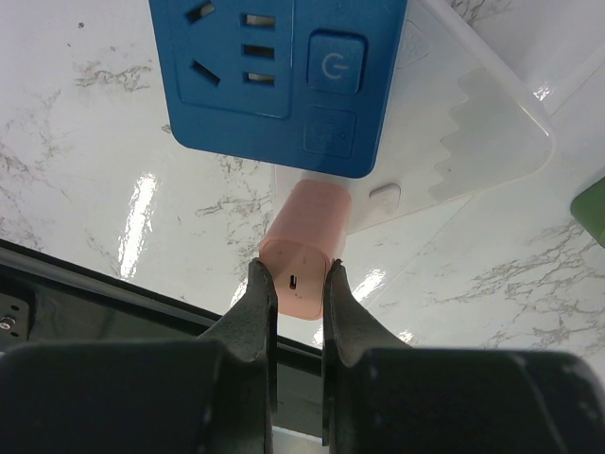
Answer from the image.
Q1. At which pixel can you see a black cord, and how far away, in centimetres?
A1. I don't see a black cord.

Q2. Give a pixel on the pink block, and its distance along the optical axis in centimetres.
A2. 301,260, 13.2 cm

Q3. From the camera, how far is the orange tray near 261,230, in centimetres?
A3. There isn't an orange tray in this view.

